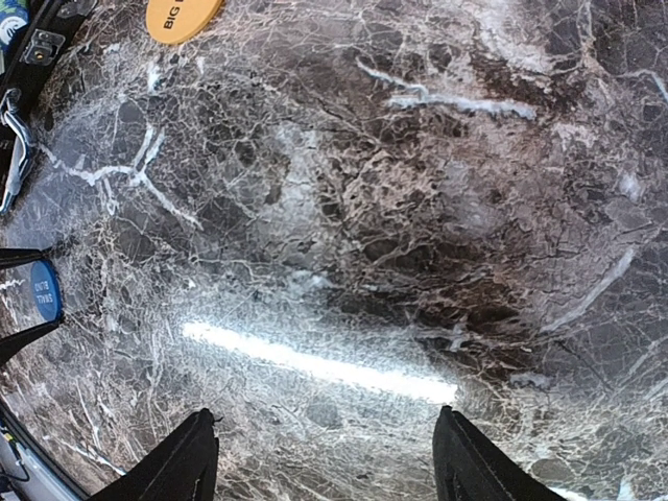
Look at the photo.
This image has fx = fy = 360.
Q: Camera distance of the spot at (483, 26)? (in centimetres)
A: 9.2 cm
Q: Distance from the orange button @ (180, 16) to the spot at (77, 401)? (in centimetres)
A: 28.1 cm
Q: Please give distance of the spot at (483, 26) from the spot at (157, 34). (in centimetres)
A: 14.1 cm
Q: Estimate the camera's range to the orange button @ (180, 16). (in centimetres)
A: 12.9 cm
